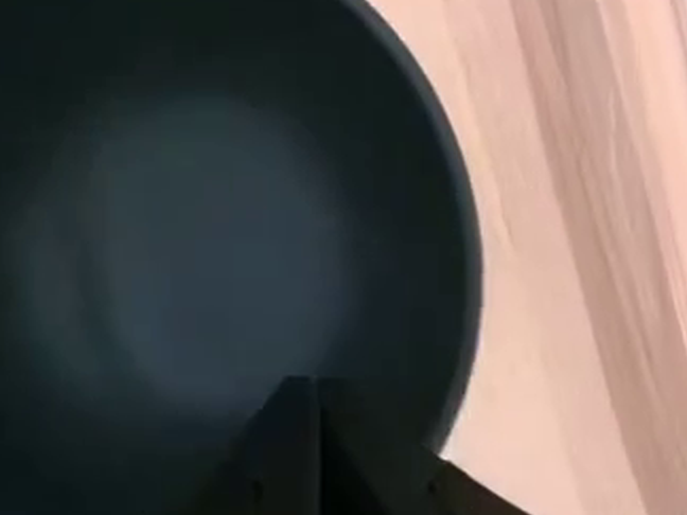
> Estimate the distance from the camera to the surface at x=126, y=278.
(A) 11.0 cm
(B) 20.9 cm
B
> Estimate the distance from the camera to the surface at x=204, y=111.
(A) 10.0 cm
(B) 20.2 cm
B
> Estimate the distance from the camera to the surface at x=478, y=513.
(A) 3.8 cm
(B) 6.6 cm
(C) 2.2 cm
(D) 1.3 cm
B
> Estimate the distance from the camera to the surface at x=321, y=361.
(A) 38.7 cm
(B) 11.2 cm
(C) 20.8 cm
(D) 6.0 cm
C
